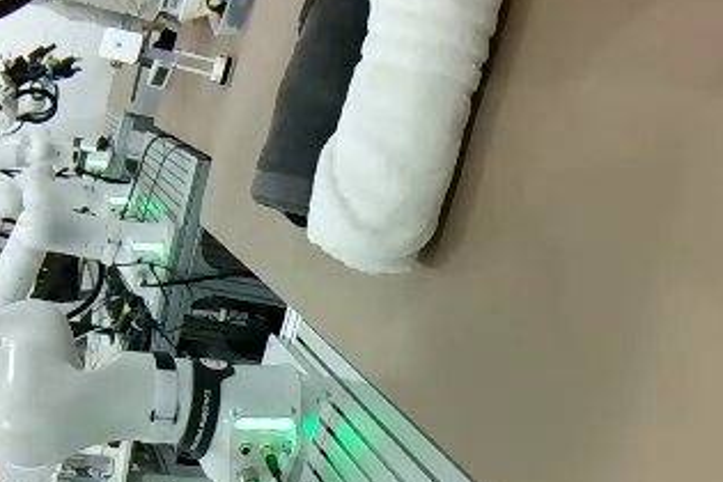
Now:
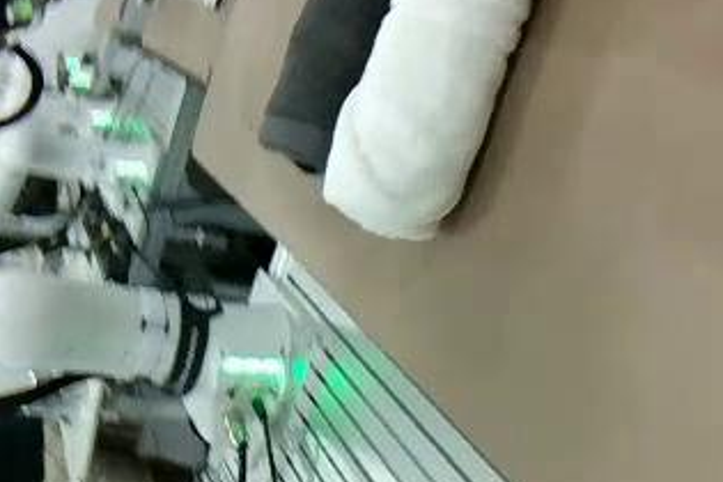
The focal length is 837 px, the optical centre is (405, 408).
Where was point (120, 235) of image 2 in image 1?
[139, 311]
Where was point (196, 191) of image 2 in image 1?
[212, 266]
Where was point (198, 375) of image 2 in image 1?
[212, 434]
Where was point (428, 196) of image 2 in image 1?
[403, 229]
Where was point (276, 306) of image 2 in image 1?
[287, 367]
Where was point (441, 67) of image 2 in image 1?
[409, 108]
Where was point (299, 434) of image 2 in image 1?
out of view
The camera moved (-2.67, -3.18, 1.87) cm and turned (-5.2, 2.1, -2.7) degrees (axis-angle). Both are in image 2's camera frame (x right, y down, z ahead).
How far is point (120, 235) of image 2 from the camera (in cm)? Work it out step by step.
In image 1: (139, 311)
Lens distortion: too large to triangulate
Estimated depth ≈ 208.9 cm
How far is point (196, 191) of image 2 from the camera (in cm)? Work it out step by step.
In image 1: (212, 266)
Lens distortion: too large to triangulate
Estimated depth ≈ 198.3 cm
